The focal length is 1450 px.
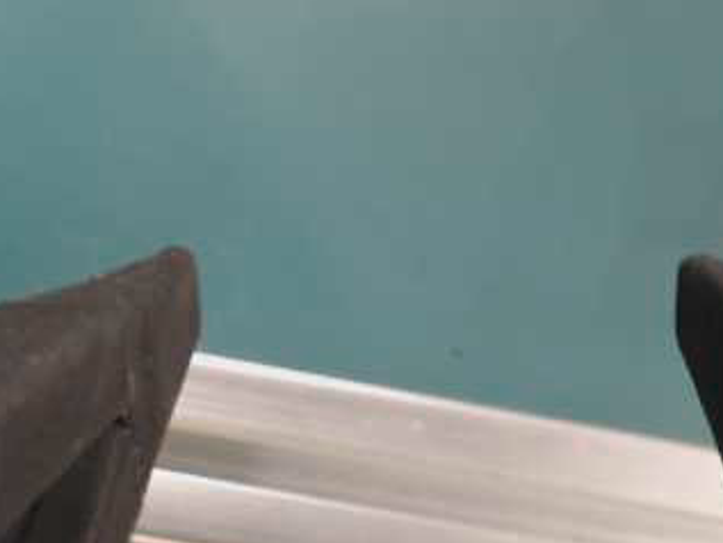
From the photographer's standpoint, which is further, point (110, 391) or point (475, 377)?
point (475, 377)

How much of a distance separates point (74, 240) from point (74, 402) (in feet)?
0.458

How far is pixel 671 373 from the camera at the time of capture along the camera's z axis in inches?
10.27

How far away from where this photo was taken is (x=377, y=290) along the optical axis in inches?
10.25

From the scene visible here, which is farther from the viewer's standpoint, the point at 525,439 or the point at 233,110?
the point at 233,110

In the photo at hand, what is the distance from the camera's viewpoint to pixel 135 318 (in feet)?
0.459

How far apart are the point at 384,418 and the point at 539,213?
0.065 metres

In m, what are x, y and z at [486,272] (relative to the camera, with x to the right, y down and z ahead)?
(0.023, 0.000, 0.264)

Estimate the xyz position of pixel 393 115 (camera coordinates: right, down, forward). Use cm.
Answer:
(0.6, -2.9, 27.3)

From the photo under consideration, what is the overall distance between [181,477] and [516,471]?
5.0cm

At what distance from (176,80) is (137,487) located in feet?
0.446

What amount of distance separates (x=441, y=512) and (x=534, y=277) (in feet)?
0.196

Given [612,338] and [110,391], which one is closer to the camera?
[110,391]

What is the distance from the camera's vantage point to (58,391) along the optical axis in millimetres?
117

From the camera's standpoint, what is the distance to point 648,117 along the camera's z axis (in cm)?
27.8

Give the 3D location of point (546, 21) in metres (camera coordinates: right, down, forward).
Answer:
(0.036, -0.049, 0.283)

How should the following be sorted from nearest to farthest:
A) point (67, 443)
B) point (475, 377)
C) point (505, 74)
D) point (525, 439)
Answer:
point (67, 443) < point (525, 439) < point (475, 377) < point (505, 74)

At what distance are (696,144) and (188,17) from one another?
0.100m

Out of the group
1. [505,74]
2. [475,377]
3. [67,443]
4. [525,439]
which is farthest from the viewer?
[505,74]

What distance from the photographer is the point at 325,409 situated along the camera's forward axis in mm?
221

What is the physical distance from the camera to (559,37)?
28.2 cm

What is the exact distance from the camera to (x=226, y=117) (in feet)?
0.882

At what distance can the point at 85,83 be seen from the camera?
26.8cm
